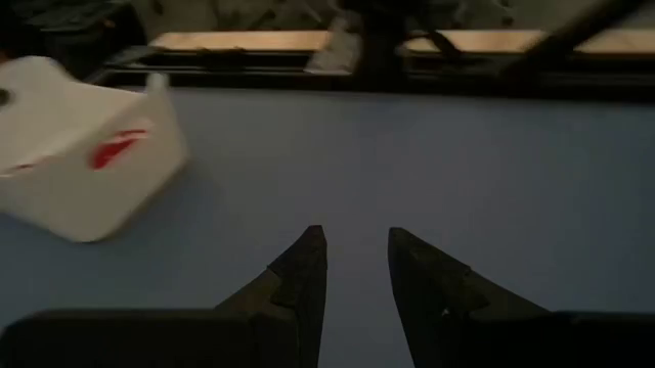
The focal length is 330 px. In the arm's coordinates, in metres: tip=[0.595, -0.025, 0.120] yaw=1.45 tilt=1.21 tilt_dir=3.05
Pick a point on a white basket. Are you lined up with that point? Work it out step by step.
White basket: at (94, 149)
Where the gripper would land if lowered vertically: below the picture
Offset right in the picture: about -0.175 m
Offset up in the picture: about 0.116 m
Picture right, in the arm's axes = (cos(yaw), sin(yaw)) = (cos(1.45), sin(1.45)) = (0.121, 0.993)
Picture up, in the arm's axes = (-sin(yaw), cos(yaw)) = (-0.993, 0.121)
Move = offset right * picture right + offset up * picture up = -0.175 * (0.121, 0.993) + 0.116 * (-0.993, 0.121) = (-0.136, -0.160) m
Goal = tip + move = (0.595, -0.025) + (-0.136, -0.160) = (0.459, -0.185) m
Distance to move = sqrt((-0.136)^2 + (-0.160)^2) = 0.210 m
Lined up (within 0.02 m)? 0.210 >= 0.02, so no
